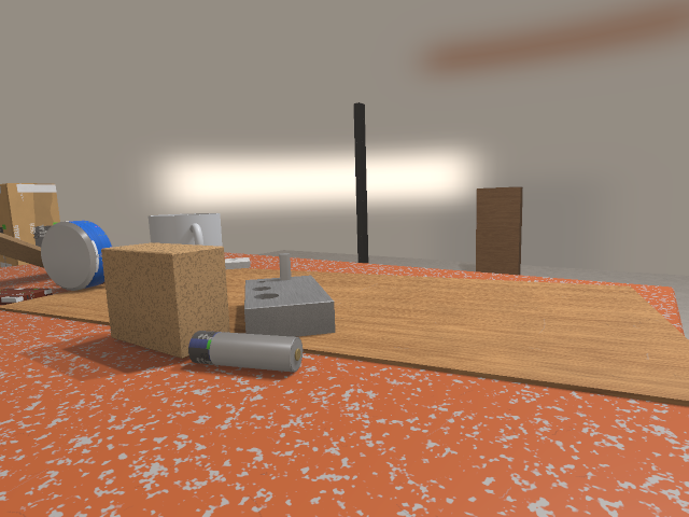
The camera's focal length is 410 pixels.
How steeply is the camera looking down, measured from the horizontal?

About 8 deg.

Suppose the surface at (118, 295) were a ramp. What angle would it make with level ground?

About 90 deg.

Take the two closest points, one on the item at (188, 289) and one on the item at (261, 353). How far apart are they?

About 0.005 m.

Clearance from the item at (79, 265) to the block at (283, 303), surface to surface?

About 0.216 m.

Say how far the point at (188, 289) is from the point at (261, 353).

About 0.069 m.

